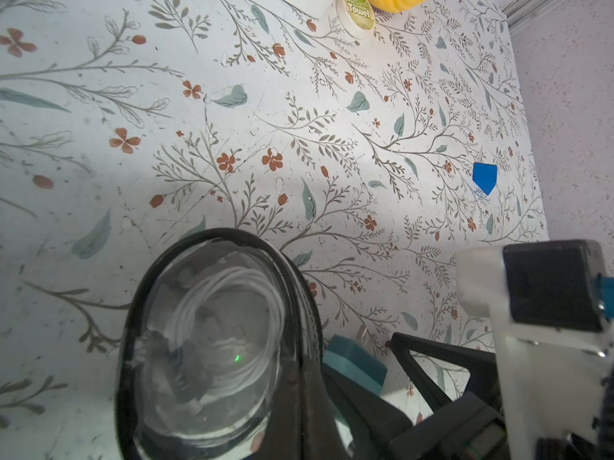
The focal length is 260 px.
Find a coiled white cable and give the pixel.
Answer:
(232,285)

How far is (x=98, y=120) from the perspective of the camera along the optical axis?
5.47 inches

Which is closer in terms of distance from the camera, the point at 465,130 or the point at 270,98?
the point at 270,98

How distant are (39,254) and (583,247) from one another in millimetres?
223

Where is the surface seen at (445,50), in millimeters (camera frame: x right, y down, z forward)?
(197, -239, 364)

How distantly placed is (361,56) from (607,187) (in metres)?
0.52

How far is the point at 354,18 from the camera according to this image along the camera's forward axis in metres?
0.25

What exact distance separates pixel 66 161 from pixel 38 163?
10 mm

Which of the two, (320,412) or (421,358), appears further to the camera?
(421,358)

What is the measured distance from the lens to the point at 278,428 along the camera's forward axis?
61mm

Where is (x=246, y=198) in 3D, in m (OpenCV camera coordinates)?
(-0.042, -0.020, 0.175)

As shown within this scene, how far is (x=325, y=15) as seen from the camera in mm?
246

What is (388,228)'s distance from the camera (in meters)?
0.24

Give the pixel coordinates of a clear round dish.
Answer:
[215,345]

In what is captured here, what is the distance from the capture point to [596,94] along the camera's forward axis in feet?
1.54

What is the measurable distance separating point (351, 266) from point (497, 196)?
0.29 m

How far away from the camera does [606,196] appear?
455 mm

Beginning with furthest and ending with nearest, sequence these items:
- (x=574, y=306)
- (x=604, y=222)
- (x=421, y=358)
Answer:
(x=604, y=222) > (x=421, y=358) > (x=574, y=306)

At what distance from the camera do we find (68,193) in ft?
0.42
